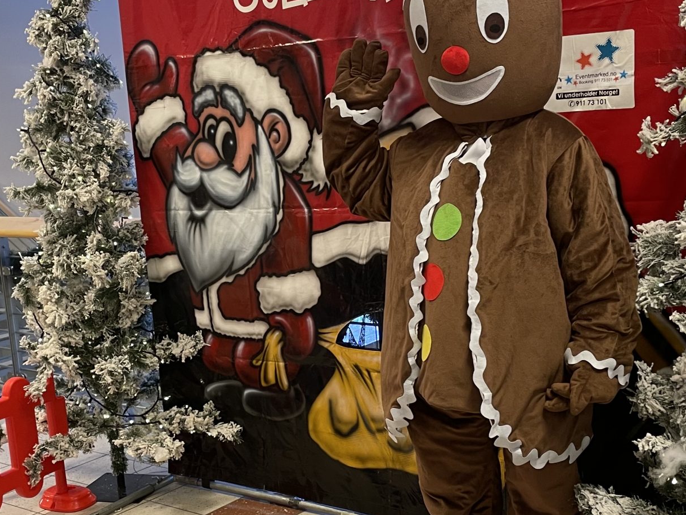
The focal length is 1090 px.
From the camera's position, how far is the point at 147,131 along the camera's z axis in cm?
417

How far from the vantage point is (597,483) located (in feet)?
10.3

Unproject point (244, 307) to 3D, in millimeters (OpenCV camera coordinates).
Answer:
(-364, 186, 3996)

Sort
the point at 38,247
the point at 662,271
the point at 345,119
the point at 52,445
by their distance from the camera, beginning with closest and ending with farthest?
1. the point at 662,271
2. the point at 345,119
3. the point at 52,445
4. the point at 38,247

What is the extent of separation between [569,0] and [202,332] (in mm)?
1862

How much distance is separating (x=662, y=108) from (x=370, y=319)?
1195 mm

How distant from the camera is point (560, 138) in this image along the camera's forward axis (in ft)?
9.05

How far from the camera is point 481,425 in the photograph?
2.90 m

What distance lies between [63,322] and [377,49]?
162 centimetres

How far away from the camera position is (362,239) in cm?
363

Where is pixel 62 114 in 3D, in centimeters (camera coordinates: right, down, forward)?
(-104, -53, 400)

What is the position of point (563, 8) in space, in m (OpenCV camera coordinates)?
(0.59, -0.67, 3.04)

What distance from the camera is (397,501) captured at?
3.72 m

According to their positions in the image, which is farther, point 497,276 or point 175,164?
point 175,164

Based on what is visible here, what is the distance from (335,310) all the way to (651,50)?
1.36 meters

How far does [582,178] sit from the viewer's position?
8.93 ft

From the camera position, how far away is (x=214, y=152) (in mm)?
3963

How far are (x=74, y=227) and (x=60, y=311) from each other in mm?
324

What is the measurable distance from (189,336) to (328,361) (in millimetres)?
644

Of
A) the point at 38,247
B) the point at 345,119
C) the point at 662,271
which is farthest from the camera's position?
the point at 38,247

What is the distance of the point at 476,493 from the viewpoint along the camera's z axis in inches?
116

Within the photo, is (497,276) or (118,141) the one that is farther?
(118,141)
